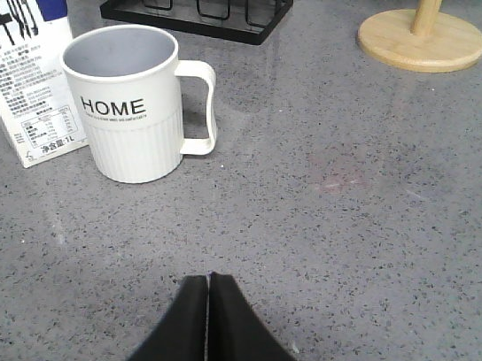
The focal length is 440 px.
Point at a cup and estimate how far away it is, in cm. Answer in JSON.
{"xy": [130, 102], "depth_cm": 29.6}
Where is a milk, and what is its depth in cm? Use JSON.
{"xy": [15, 84], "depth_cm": 33.1}
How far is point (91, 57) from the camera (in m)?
0.339
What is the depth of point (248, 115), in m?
0.414
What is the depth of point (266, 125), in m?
0.402
